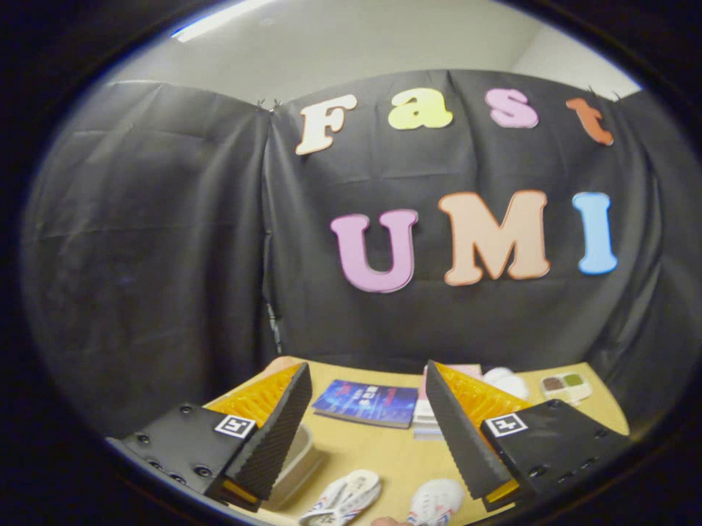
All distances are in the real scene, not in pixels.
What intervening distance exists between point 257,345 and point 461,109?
126.9cm

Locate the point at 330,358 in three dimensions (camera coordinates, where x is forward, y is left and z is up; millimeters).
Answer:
(905, 93, -443)

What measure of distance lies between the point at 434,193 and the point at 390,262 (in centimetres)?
28.8

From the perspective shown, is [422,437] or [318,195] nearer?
[422,437]

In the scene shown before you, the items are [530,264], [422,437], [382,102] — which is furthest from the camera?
[382,102]

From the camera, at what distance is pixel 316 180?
83.8 centimetres

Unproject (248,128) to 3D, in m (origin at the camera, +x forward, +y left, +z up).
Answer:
(0.842, 0.476, 0.692)

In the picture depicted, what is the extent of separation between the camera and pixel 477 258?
2.112ft

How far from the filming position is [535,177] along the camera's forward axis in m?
0.526

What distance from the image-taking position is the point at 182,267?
25.02 inches

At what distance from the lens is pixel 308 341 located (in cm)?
93.5

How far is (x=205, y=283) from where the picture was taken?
710mm

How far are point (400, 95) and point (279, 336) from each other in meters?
1.221

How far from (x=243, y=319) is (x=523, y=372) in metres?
1.062

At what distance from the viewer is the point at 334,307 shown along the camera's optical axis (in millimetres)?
873

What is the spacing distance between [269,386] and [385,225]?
695mm

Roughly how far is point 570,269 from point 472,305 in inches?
14.35

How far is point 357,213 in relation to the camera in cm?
78.9

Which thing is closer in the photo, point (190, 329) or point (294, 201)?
point (190, 329)

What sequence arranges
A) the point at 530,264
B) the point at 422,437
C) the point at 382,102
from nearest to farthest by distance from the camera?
the point at 422,437 < the point at 530,264 < the point at 382,102

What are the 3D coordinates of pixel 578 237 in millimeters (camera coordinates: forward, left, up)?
(491, -698, 104)

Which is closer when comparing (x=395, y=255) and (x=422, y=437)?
(x=422, y=437)

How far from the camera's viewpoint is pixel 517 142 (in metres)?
0.525
